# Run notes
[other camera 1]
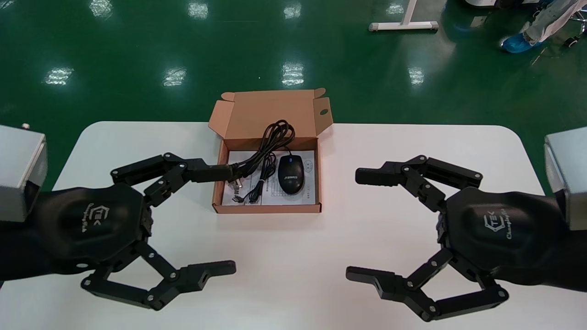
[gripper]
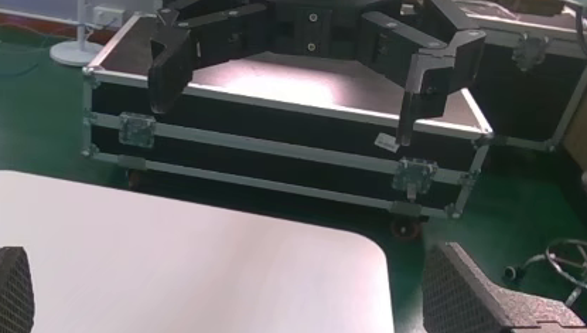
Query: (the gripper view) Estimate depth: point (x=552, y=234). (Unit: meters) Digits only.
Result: 2.45
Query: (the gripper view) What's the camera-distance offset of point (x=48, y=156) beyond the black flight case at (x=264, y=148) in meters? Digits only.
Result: 0.32
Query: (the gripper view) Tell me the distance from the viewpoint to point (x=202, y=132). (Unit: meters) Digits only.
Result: 2.08
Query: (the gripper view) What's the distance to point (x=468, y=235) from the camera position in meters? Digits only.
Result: 2.34
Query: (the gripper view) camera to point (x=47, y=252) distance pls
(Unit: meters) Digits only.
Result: 0.71
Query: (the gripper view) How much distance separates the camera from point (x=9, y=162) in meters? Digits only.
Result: 2.32
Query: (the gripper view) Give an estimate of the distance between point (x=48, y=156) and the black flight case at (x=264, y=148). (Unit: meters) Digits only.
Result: 0.95
